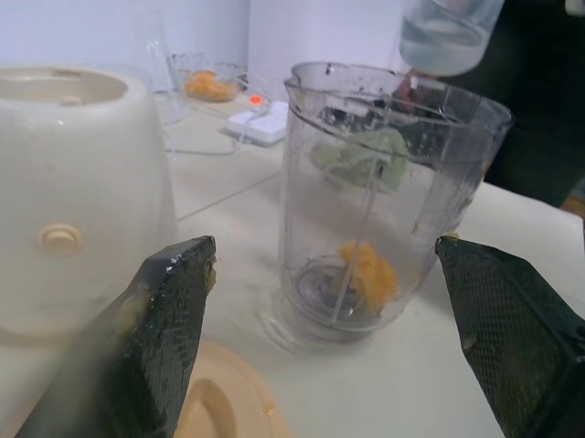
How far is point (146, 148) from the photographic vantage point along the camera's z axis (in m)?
0.214

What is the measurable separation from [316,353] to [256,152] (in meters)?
0.370

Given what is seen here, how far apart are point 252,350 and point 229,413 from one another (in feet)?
0.217

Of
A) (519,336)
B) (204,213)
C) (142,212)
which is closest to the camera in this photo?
(519,336)

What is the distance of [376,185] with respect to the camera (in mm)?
182

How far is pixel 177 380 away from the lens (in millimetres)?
71

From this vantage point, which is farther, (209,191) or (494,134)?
(209,191)

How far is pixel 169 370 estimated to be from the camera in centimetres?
6.6

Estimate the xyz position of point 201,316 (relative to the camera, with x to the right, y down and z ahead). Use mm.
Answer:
(-23, 25, 91)

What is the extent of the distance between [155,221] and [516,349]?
0.707 feet

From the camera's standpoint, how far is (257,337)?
265 mm

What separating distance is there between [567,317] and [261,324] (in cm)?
23.5

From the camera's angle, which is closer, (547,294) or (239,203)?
(547,294)

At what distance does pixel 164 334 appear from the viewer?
0.209 feet

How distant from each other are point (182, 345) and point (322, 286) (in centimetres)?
17.5

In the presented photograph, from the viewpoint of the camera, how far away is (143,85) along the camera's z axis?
0.235 metres

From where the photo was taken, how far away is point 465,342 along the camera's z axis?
0.277ft

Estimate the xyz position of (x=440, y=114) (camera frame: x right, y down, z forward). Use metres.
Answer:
(0.105, -0.075, 0.256)

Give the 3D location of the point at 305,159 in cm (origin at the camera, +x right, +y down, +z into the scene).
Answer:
(0.7, -3.4, 20.3)

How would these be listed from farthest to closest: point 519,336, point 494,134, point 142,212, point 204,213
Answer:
point 204,213
point 142,212
point 494,134
point 519,336

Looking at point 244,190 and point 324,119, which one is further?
point 244,190

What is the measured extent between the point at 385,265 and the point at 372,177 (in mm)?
65

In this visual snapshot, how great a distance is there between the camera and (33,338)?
22.9 centimetres
